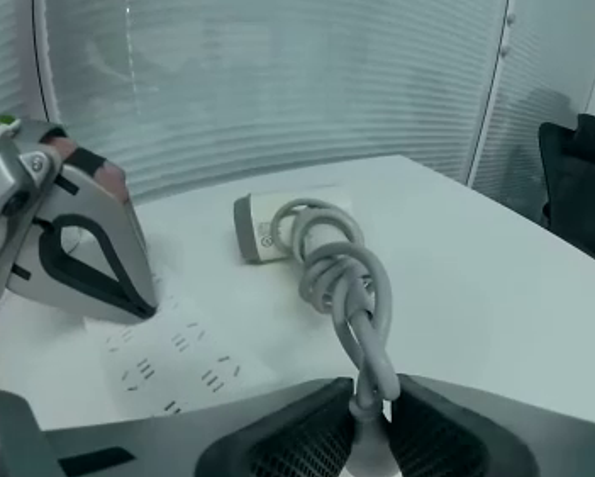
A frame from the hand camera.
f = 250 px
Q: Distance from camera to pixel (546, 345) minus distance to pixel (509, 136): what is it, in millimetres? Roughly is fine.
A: -581 millimeters.
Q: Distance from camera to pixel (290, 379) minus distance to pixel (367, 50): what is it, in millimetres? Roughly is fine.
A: -305 millimeters.
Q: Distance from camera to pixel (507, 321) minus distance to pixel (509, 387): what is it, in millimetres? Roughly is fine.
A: 45 millimeters.
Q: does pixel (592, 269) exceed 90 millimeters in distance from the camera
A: Yes.
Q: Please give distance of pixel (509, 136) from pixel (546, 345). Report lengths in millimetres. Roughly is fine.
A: 963 millimeters.
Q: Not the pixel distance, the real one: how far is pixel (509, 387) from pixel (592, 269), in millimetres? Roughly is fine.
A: 253 millimeters.
